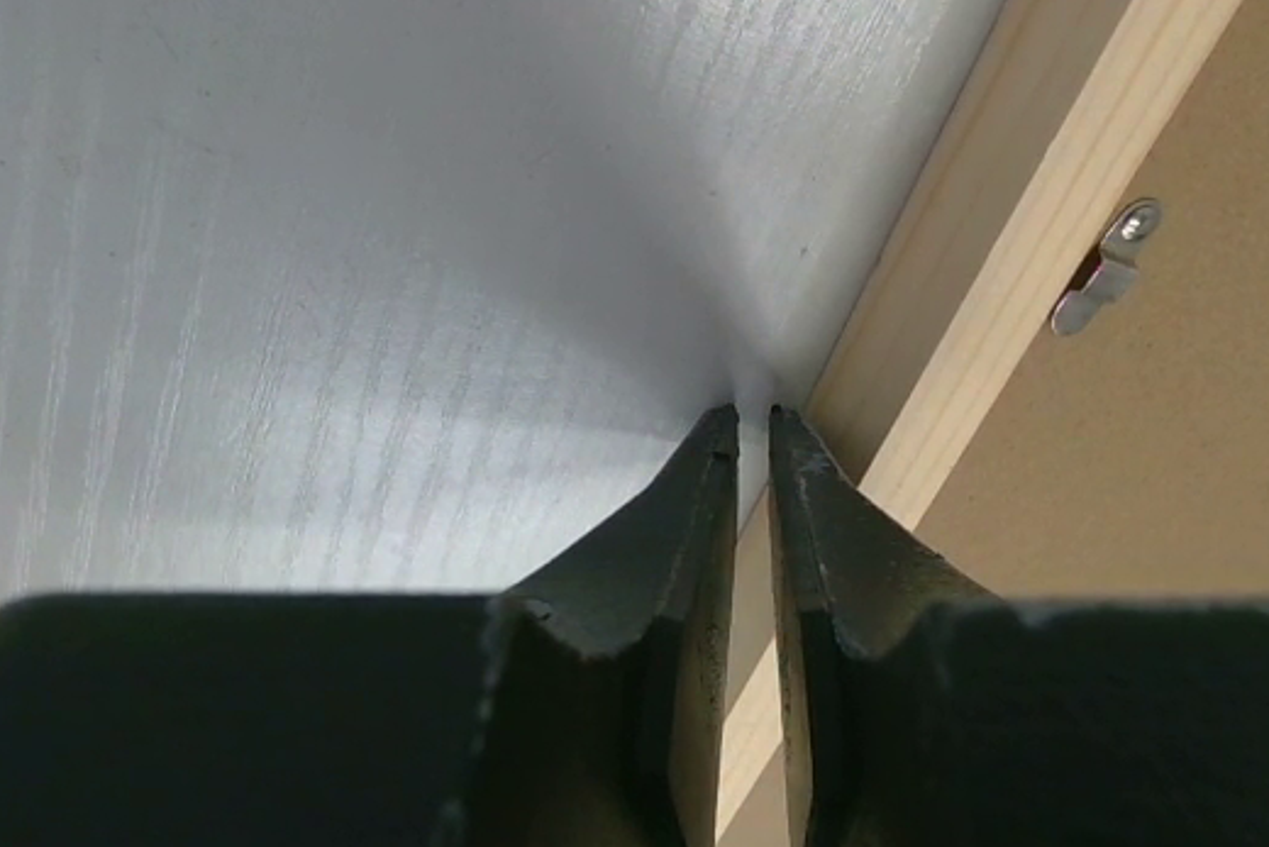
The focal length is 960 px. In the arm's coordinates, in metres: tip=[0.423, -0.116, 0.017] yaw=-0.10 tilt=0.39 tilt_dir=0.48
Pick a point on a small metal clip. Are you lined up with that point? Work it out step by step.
Small metal clip: at (1109, 269)
Going straight down, the gripper lands at: (749, 425)
Offset right in the picture ≈ 0.048 m
Offset up in the picture ≈ 0.028 m
Picture right, in the arm's axes = (cos(yaw), sin(yaw)) = (cos(-0.10), sin(-0.10)) = (0.995, -0.100)
Picture up, in the arm's axes = (-sin(yaw), cos(yaw)) = (0.100, 0.995)
Move = offset right × picture right + offset up × picture up = 0.048 × (0.995, -0.100) + 0.028 × (0.100, 0.995) = (0.051, 0.023) m
Target = tip + move = (0.423, -0.116) + (0.051, 0.023) = (0.474, -0.093) m
Length of the move = √(0.051² + 0.023²) = 0.056 m
Lined up (within 0.02 m)? 0.056 ≥ 0.02, so no
